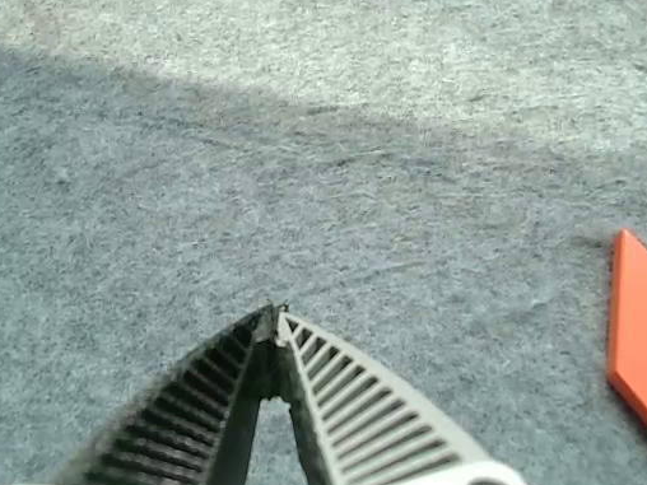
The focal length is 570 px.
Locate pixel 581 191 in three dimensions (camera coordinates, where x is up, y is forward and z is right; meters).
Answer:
(0.018, 0.204, 0.090)

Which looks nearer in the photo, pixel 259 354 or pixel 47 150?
pixel 259 354

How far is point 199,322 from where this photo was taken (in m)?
0.19

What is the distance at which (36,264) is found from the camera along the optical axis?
0.21 meters

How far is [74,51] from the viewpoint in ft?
0.82

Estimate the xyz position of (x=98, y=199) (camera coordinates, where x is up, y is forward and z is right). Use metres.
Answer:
(0.017, 0.218, -0.086)

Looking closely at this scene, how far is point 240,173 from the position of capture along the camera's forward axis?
218 millimetres

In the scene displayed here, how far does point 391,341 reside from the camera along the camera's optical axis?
18.7 centimetres

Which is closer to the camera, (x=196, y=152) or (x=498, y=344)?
(x=498, y=344)

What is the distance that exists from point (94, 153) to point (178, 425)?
0.537 feet

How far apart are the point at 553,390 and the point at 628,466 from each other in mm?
28

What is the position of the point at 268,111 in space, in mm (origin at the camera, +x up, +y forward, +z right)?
(52, 229, -22)

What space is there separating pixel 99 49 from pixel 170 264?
11.1 cm

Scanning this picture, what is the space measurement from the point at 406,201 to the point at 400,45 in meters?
0.07

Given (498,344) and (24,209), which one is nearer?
(498,344)

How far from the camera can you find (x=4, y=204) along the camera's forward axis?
220 mm

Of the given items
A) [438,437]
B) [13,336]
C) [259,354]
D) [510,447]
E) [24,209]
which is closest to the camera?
[438,437]

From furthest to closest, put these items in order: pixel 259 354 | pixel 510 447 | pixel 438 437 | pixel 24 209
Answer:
pixel 24 209 > pixel 510 447 > pixel 259 354 > pixel 438 437

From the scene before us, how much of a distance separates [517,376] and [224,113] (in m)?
0.14

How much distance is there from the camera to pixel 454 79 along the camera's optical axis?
0.23 metres

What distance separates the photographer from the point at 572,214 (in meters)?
0.20

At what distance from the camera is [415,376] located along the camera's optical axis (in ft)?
0.60

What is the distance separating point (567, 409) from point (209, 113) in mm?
166
